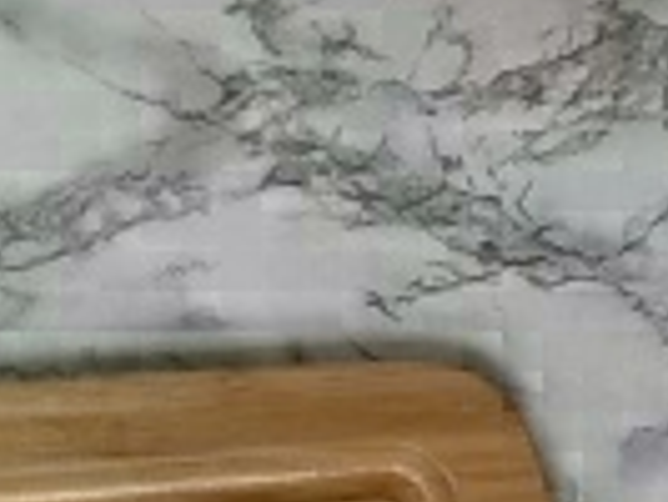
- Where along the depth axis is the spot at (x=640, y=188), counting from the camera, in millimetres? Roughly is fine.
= 297
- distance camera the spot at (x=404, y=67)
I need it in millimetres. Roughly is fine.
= 302
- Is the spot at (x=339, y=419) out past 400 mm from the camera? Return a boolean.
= False
